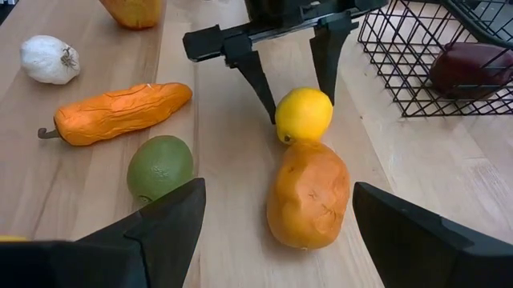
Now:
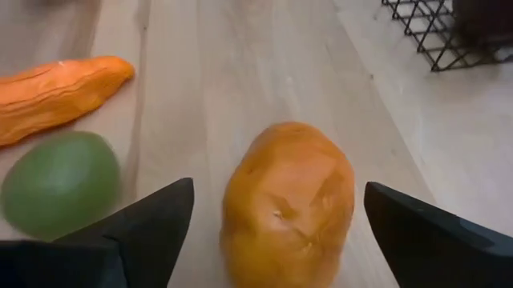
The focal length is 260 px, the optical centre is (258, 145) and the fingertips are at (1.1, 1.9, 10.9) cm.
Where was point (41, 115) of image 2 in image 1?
[133, 121]
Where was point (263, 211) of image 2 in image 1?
[302, 193]
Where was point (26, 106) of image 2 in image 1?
[126, 113]
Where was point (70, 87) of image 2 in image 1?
[155, 103]
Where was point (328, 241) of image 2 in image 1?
[338, 212]
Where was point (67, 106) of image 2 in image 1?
[150, 116]
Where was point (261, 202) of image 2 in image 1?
[300, 187]
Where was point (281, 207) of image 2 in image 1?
[312, 191]
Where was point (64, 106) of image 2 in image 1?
[148, 116]
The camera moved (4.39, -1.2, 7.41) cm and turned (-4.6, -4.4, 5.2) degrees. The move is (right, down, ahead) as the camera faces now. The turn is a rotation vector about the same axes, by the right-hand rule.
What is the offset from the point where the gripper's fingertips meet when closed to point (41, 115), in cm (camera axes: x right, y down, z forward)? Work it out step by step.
In image 1: (133, 121)
Lens distortion: small
Corrected for the turn = (133, 121) rotated by (4.6, 4.4, -5.2) degrees = (153, 111)
Shift in x = 153 - 41 = 112 px
Pixels from centre = 153 - 258 = -105 px
Depth = (focal length * move right - pixels from centre * move ahead) / shift = (260 * 4.39 - (-105) * 7.41) / 112 = (1141.4 - (-778.05)) / 112 = 1919.45 / 112 = 17.1 cm
Right of the camera ~ -14.5 cm
Down from the camera ~ -2.0 cm
From the fingertips = (right, down, depth) - fingertips = (-14.5, -2.0, 17.1) - (1.1, 1.9, 10.9) = (-15.6, -3.9, 6.2) cm
Would closing now pinch that exact spot? no
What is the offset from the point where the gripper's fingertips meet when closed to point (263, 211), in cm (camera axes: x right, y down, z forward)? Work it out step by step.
In image 1: (302, 193)
Lens distortion: small
Corrected for the turn = (302, 193) rotated by (4.6, 4.4, -5.2) degrees = (326, 167)
Shift in x = 326 - 263 = 63 px
Pixels from centre = 326 - 258 = 68 px
Depth = (focal length * move right - pixels from centre * move ahead) / shift = (260 * 4.39 - 68 * 7.41) / 63 = (1141.4 - 503.88) / 63 = 637.52 / 63 = 10.1 cm
Right of the camera = (x - centre x) * depth / focal length = (263 - 258) * 10.1 / 260 = 0.2 cm
Down from the camera = (y - centre y) * depth / focal length = (211 - 145) * 10.1 / 260 = 2.6 cm
From the fingertips = (right, down, depth) - fingertips = (0.2, 2.6, 10.1) - (1.1, 1.9, 10.9) = (-0.9, 0.7, -0.8) cm
Would closing now pinch that exact spot? yes
